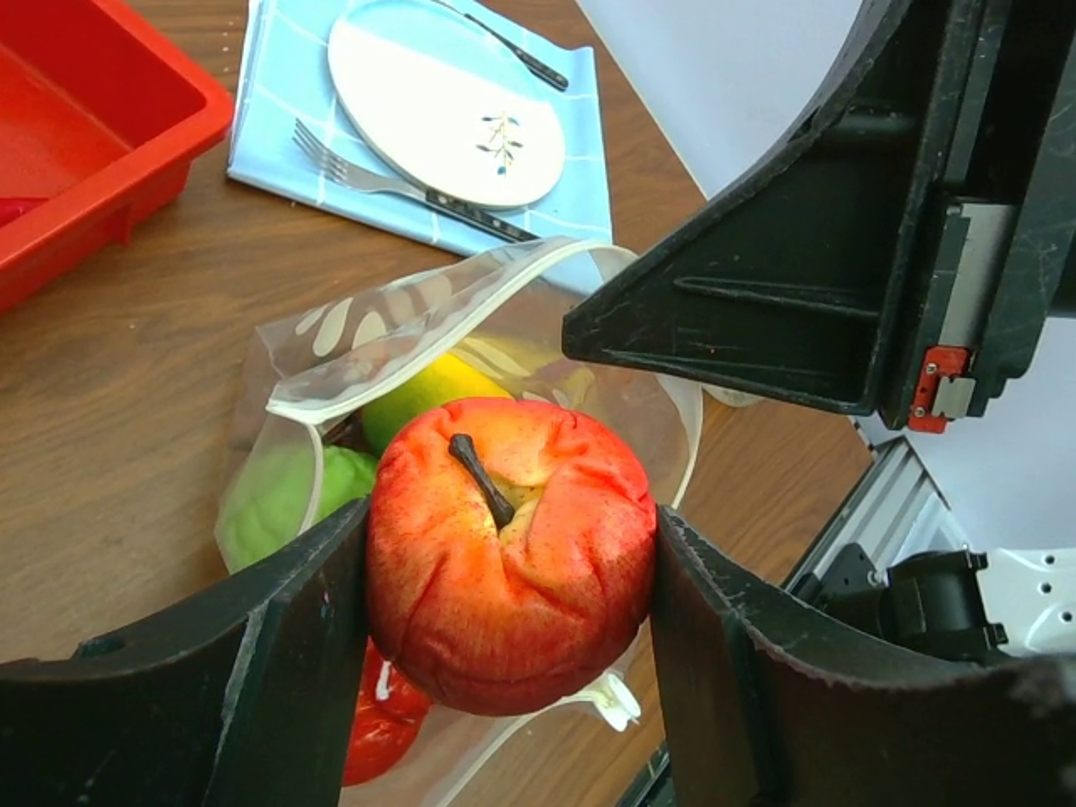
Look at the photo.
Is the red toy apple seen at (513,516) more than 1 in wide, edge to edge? yep
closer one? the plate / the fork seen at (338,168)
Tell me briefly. The fork is closer to the camera.
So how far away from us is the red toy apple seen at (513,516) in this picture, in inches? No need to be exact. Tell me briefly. I'd estimate 5 in.
